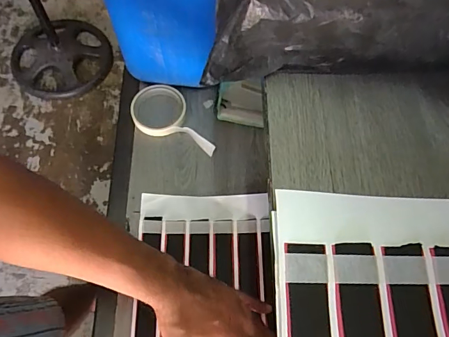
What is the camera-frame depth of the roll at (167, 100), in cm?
65.5
